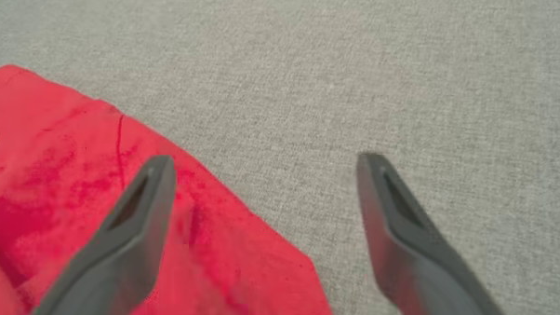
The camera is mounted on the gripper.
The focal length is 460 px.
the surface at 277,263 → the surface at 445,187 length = 7.2 cm
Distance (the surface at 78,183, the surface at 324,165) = 10.8 cm
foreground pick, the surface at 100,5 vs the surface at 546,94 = The surface at 546,94
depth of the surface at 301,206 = 19.3 cm
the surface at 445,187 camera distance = 18.6 cm
